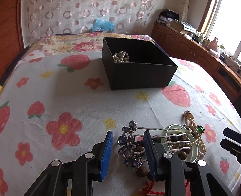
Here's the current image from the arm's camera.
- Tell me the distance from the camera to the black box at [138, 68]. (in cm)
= 17.8
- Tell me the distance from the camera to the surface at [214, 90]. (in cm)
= 28.9
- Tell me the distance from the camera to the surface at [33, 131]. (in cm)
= 12.4
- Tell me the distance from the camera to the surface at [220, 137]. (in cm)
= 16.3
